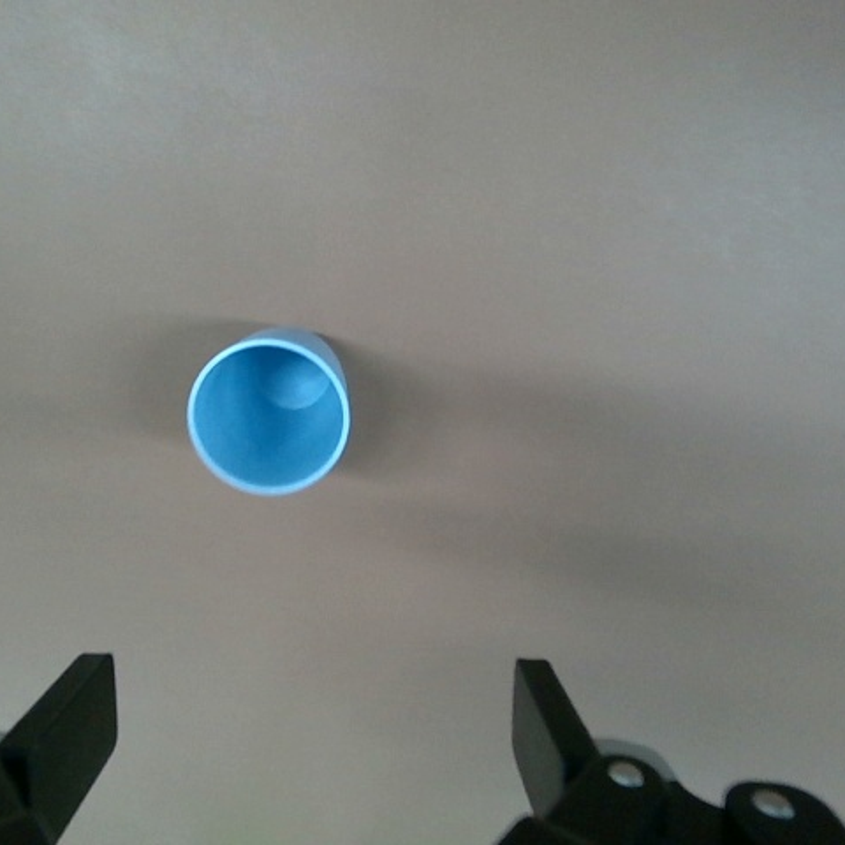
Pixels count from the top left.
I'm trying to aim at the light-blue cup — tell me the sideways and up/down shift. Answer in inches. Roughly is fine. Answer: left 2 inches, up 2 inches
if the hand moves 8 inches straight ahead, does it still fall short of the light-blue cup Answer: yes
